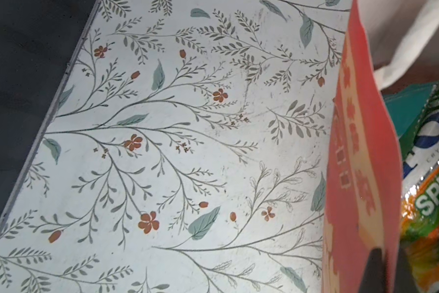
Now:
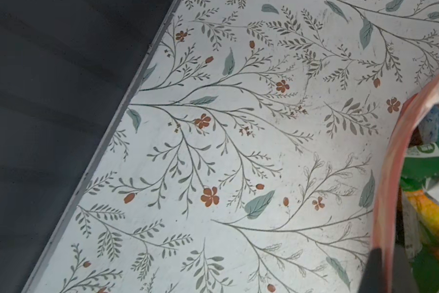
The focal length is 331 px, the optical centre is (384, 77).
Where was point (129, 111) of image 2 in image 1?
[45, 141]
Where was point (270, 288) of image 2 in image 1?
out of view
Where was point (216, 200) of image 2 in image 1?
[155, 225]
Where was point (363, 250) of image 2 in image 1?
[318, 255]
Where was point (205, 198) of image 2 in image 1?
[143, 224]
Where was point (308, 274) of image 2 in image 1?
[263, 287]
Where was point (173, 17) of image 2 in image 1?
[89, 32]
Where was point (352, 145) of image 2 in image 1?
[300, 149]
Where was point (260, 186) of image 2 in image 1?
[203, 204]
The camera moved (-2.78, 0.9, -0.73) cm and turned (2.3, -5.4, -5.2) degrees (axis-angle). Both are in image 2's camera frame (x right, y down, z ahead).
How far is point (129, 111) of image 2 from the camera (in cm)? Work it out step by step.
In image 1: (45, 141)
Lens distortion: small, but non-square pixels can throw off triangulation
Estimated depth: about 36.2 cm
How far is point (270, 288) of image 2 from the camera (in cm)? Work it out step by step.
In image 1: out of view, so can't triangulate
Estimated depth: about 31.0 cm
